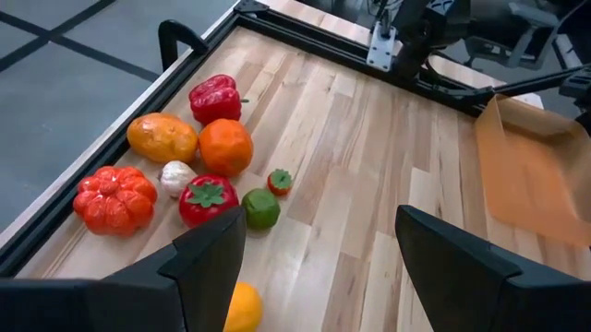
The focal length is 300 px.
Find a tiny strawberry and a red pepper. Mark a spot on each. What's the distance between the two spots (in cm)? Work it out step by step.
Tiny strawberry: pixel (280, 181), depth ≈ 40.4 cm
Red pepper: pixel (215, 98), depth ≈ 42.2 cm
Offset across the image ≈ 14.9 cm
Depth offset = 42.2 - 40.4 = 1.8 cm
Distance = √(offset across the image² + depth offset²) = √(14.9² + 1.8²) = 15.0 cm
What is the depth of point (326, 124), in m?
0.520
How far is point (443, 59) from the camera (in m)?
0.724
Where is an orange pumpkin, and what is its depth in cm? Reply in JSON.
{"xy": [114, 199], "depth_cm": 31.1}
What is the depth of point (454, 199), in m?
0.487
